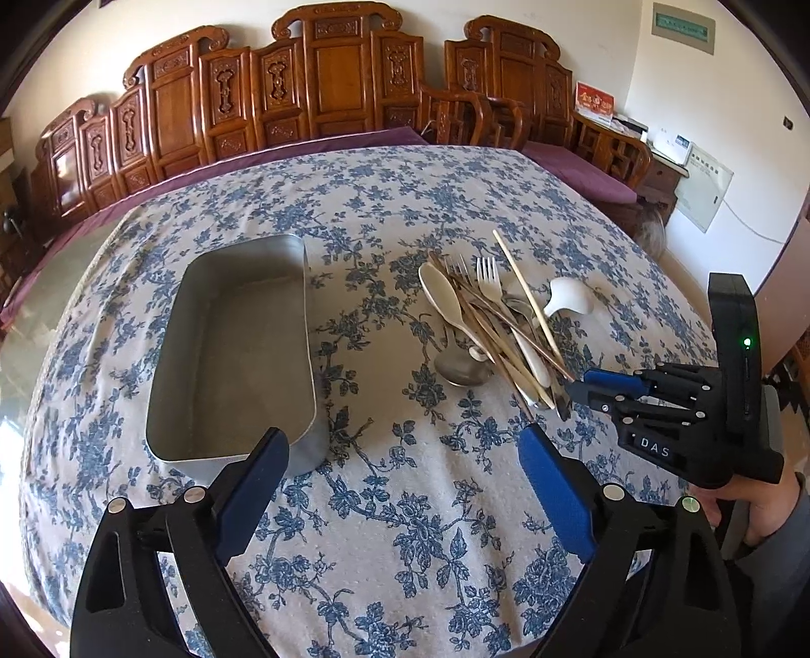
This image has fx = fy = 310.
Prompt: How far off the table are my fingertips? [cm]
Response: 8.5 centimetres

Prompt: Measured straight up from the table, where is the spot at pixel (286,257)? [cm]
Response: 2.8 centimetres

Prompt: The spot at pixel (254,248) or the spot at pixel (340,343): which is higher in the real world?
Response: the spot at pixel (254,248)

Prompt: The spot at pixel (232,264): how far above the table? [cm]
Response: 3.4 centimetres

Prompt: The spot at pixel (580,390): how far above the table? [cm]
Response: 2.5 centimetres

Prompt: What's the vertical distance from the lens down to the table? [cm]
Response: 20.9 centimetres

